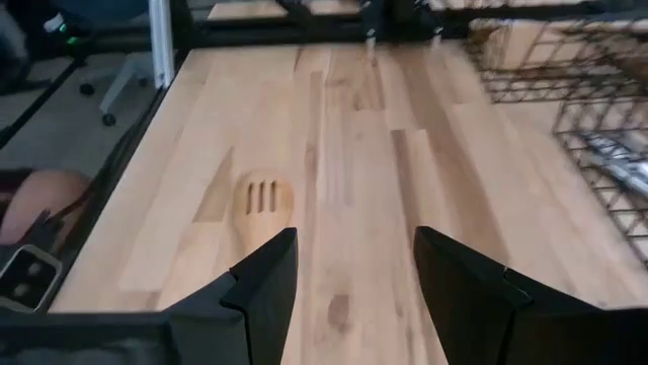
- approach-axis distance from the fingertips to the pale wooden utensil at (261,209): 0.208 m.
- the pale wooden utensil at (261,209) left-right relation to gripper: Left.
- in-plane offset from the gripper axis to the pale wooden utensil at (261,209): 0.081 m to the left, then 0.088 m down.
